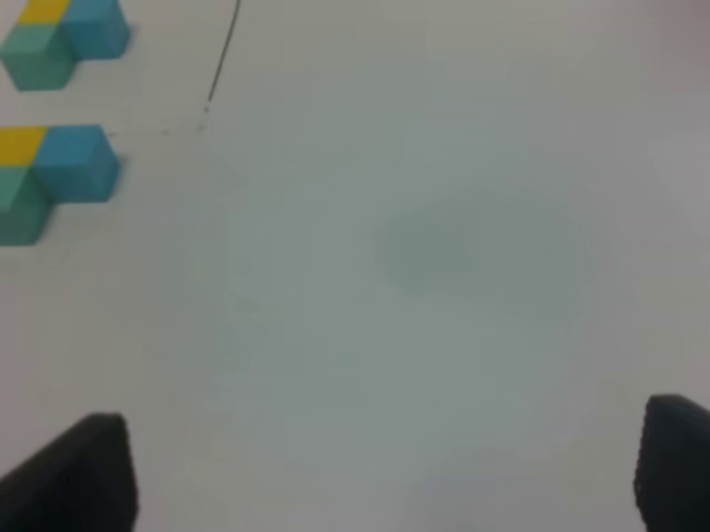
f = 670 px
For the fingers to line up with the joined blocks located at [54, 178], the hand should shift 17.6 cm left.
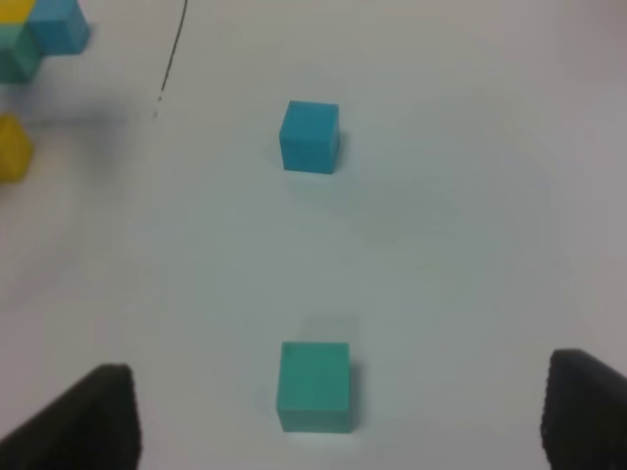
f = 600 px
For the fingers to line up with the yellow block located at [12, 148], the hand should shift 21.5 cm left.
